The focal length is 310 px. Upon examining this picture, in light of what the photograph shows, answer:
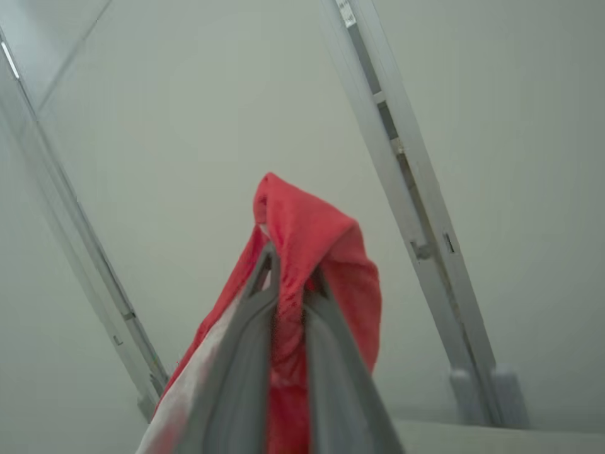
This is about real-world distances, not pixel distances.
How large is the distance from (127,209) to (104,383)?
0.542 metres

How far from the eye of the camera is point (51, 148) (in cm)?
95.1

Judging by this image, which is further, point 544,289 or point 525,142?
point 544,289

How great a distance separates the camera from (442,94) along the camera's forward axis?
469mm

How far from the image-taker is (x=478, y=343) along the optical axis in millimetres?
565

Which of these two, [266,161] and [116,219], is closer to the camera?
[266,161]

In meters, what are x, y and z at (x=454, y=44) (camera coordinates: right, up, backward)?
(0.211, 0.253, -0.440)

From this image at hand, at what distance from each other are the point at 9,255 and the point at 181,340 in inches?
21.47

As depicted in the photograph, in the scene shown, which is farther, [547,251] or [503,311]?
[503,311]

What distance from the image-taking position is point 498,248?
501 millimetres

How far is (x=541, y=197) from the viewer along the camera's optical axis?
455 mm

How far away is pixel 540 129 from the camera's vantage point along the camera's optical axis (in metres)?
0.430

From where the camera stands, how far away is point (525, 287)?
0.500 m

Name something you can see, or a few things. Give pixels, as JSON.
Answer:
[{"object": "red garment", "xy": [309, 227]}]

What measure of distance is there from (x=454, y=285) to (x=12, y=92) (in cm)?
127.2

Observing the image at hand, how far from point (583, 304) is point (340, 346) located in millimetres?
575

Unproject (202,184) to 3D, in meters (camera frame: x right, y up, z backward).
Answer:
(-0.240, 0.102, -0.735)

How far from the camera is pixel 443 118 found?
1.570 feet
